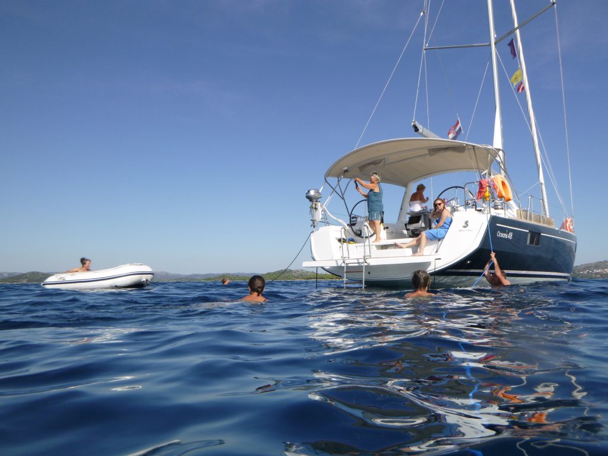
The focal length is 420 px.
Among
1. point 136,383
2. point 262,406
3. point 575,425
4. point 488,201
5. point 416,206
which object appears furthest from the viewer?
point 416,206

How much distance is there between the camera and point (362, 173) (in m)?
11.0

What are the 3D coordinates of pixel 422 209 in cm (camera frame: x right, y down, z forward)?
(287, -45, 1009)

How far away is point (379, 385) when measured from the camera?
226 centimetres

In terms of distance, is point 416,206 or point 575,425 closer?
point 575,425

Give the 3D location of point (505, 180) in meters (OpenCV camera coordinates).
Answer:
(4.34, -1.03, 8.97)

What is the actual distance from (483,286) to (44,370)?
826 cm

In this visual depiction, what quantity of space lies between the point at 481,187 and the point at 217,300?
583 centimetres

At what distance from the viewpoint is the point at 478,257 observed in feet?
26.7

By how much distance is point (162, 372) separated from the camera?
2715 mm

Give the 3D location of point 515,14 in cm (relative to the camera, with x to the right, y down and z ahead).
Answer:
(702, -710, 1384)

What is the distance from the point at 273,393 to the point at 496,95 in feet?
40.4

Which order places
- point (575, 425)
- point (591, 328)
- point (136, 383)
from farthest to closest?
point (591, 328) → point (136, 383) → point (575, 425)

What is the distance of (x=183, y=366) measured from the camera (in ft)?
9.45

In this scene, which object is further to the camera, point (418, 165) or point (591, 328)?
point (418, 165)

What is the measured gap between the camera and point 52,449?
1.56 meters

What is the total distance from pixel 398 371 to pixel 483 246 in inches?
244

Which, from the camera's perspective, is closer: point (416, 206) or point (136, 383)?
point (136, 383)

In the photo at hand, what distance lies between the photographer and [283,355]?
3.16 m

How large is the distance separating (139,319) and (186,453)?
14.0 feet

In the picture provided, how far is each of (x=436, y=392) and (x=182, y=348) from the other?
2197 millimetres

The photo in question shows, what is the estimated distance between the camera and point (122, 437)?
1.66m

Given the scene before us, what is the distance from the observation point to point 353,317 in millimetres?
4957
